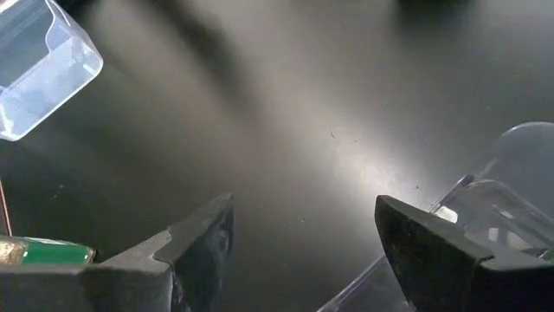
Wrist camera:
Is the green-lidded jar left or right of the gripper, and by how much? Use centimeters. 23.7 to the left
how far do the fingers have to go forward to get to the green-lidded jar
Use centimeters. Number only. 10.4
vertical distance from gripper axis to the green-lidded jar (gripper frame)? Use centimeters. 10.6 down
